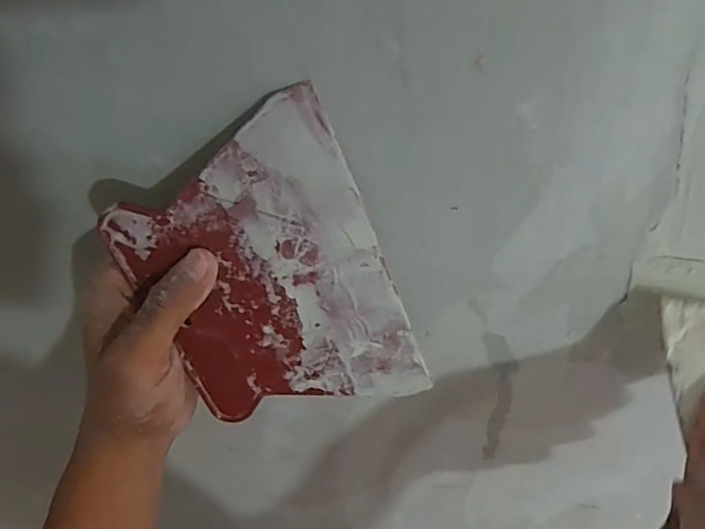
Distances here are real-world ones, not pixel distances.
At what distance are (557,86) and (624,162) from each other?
4.4 cm

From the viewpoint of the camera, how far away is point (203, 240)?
0.872 feet

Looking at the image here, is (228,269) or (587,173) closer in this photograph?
(587,173)

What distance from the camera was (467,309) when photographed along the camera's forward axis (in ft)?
0.962

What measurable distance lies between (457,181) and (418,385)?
0.121m

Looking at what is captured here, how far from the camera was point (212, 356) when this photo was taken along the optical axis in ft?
0.969

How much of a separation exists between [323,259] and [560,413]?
0.575 feet

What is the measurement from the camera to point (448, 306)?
295 millimetres

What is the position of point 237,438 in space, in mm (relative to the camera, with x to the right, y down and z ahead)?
(-92, 140, 438)

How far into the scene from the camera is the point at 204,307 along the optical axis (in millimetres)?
280

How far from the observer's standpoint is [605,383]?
0.299m

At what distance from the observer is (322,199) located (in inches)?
10.05

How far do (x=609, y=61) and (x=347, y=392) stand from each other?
20.4 cm

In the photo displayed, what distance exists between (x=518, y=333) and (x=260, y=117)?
0.175m

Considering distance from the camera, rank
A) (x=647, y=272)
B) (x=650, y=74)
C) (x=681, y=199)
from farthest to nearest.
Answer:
1. (x=647, y=272)
2. (x=681, y=199)
3. (x=650, y=74)

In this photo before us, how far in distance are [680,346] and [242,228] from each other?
207 millimetres

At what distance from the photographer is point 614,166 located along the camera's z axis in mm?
225

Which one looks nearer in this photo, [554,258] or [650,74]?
[650,74]

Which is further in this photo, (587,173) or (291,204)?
(291,204)

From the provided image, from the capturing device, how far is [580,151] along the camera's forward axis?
22.5 centimetres

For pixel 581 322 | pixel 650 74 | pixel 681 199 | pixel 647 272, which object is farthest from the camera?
pixel 581 322

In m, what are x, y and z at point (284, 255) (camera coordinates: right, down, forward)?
(-0.034, -0.004, 0.268)

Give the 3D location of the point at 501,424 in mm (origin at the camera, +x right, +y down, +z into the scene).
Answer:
(94, 101, 342)
